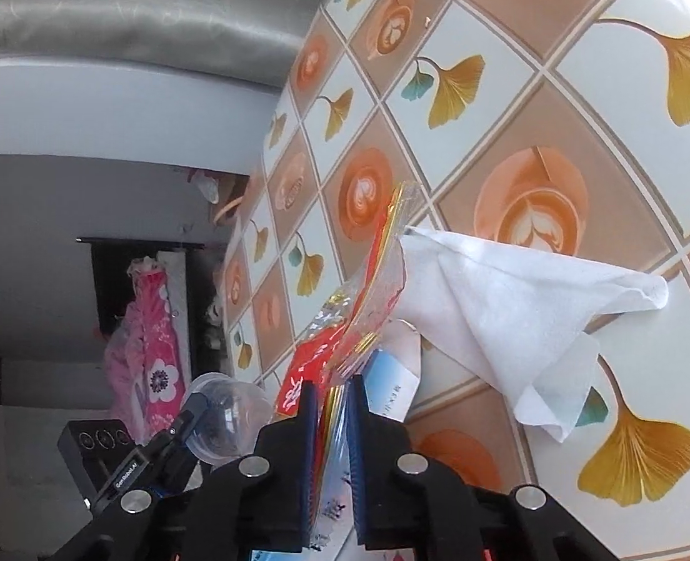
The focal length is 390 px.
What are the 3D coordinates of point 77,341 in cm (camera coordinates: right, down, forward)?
(-272.4, 59.3, 320.2)

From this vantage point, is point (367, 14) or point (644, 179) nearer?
point (644, 179)

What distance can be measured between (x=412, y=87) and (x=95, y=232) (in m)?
2.383

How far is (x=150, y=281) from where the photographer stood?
7.051ft

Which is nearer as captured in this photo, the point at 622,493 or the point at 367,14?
the point at 622,493

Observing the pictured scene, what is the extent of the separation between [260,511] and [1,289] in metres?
3.353

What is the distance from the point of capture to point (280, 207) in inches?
15.13

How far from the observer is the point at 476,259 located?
0.495 feet

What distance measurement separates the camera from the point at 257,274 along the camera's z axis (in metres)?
0.427

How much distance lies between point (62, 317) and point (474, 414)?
11.939 feet

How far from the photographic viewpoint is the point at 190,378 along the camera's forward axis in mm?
1970

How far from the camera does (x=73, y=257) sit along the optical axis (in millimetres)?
2119

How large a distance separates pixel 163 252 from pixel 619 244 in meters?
2.506

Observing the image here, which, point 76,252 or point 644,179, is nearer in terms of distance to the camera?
point 644,179

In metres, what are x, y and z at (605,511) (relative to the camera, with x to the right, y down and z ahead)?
(0.097, 0.082, 0.097)

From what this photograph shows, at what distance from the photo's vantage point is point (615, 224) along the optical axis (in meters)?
0.110

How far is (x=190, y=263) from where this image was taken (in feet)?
7.752

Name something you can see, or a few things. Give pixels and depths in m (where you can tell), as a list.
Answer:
- crumpled white tissue (514,311): 0.131 m
- grey sofa (52,23)
- table (645,167): 0.098 m
